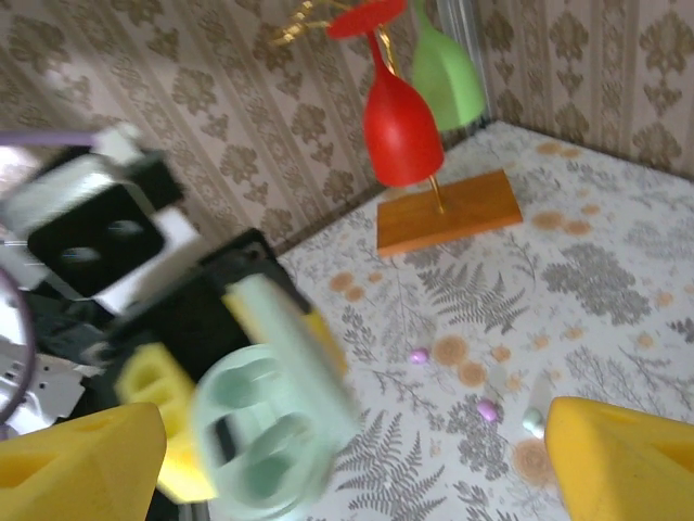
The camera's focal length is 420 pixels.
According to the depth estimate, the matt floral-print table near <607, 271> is forty-nine centimetres from the camera.
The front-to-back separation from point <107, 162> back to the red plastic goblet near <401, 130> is twenty-seven centimetres.
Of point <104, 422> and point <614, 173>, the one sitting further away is point <614, 173>.
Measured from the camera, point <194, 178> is seventy-one centimetres away.
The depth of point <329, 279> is sixty-six centimetres.
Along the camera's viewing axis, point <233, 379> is fifteen centimetres out.
